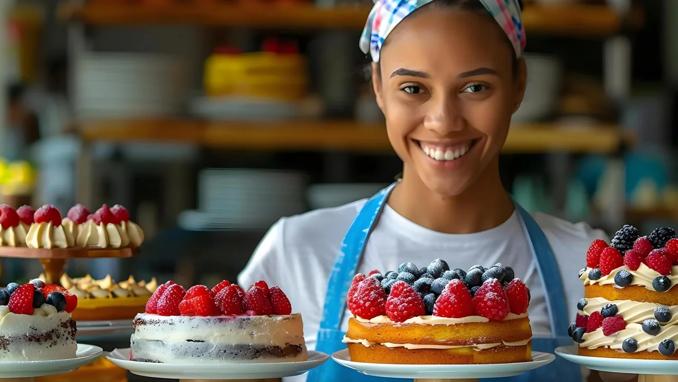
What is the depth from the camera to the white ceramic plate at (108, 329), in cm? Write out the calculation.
Edge pixels: (76, 329), (133, 327)
Physical span across the view ≈ 5.1 cm
Span in the image = √((133 - 76)² + (329 - 327)²) = 57 px
Focal length ≈ 1810 px
Distance from the camera = focal length × physical span / span in the image = 1810 × 5.1 / 57 = 161.9 cm
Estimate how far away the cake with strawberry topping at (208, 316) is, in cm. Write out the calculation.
Edge pixels: (133, 323), (301, 320)
Physical span across the view ≈ 14.1 cm
Span in the image = √((301 - 133)² + (323 - 320)²) = 168 px
Distance from the camera = focal length × physical span / span in the image = 1810 × 14.1 / 168 = 151.9 cm
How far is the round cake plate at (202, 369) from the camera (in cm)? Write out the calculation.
Edge pixels: (105, 356), (326, 361)
Physical span across the view ≈ 17.9 cm
Span in the image = √((326 - 105)² + (361 - 356)²) = 221 px
Distance from the camera = focal length × physical span / span in the image = 1810 × 17.9 / 221 = 146.6 cm
